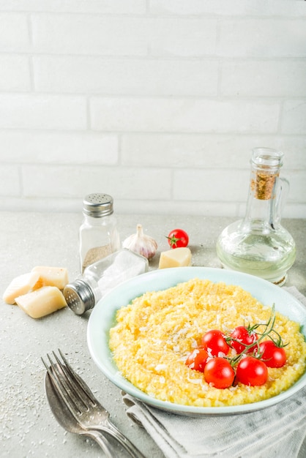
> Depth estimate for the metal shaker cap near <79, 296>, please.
About 84.5 centimetres
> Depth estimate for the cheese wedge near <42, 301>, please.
About 85.0 centimetres
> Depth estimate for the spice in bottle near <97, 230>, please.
About 92.9 centimetres
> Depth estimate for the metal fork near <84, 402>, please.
About 71.0 centimetres
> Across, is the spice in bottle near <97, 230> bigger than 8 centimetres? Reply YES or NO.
NO
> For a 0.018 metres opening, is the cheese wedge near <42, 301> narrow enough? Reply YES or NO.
NO
